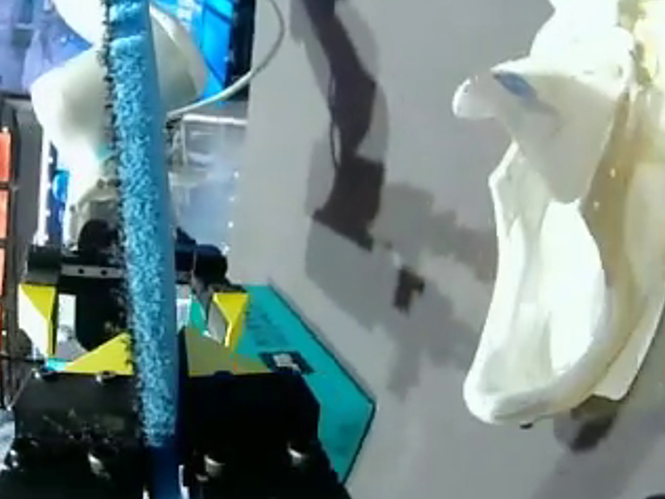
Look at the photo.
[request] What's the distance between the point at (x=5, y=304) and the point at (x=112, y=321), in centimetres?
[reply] around 743.5 centimetres
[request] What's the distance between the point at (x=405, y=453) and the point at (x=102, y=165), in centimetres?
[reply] around 41.0 centimetres
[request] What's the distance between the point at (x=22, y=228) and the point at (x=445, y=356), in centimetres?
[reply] around 720.6 centimetres
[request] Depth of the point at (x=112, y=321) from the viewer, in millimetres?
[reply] around 283 millimetres
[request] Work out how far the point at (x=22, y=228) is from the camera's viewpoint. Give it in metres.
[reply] around 5.711 metres
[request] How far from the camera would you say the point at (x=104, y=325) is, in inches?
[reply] around 11.1 inches
